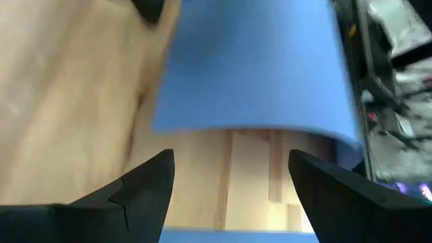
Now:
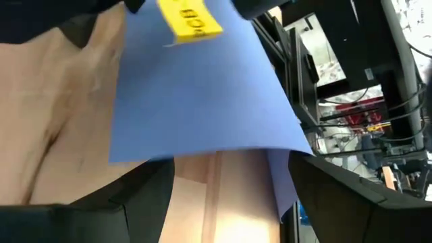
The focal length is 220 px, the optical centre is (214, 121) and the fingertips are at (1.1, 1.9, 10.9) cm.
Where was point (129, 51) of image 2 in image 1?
[184, 23]
